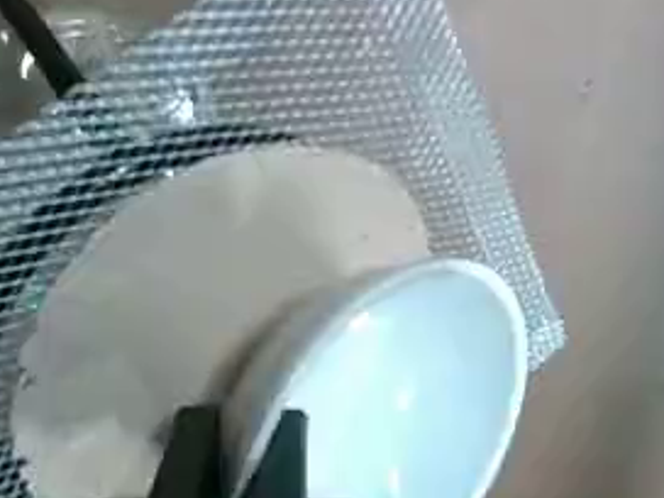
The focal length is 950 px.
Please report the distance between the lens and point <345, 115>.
15.7cm
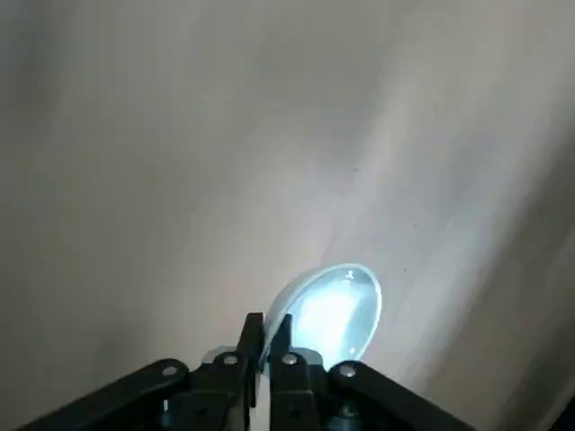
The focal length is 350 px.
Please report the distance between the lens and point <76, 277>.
26.6cm
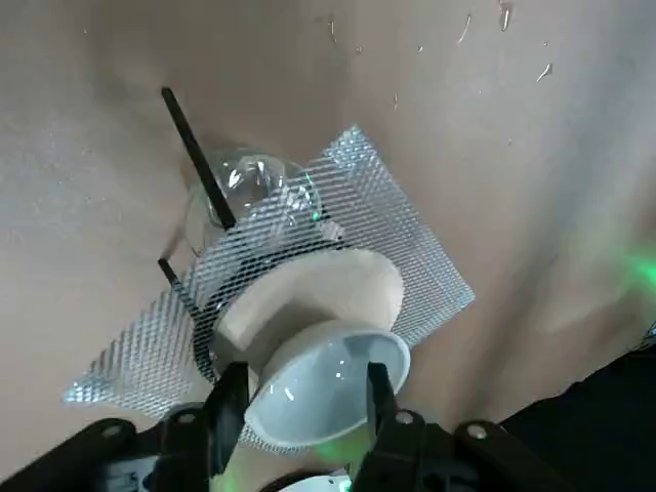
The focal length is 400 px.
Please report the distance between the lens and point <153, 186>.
22.8cm
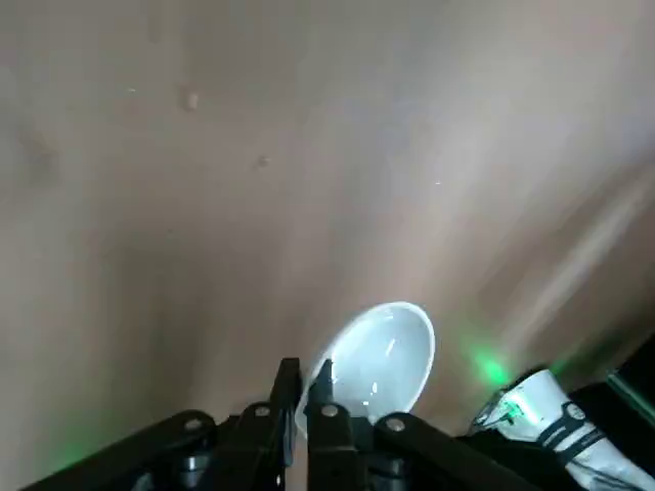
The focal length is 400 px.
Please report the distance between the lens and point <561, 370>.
103.4cm
